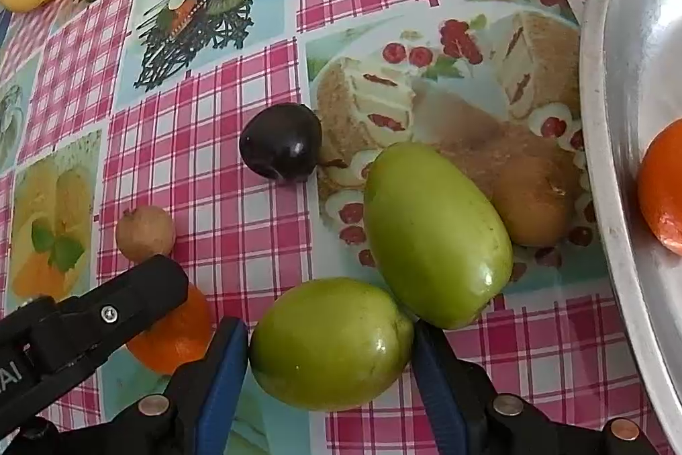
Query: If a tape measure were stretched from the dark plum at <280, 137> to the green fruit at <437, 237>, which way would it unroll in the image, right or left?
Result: right
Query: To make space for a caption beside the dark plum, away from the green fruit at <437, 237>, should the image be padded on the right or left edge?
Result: left
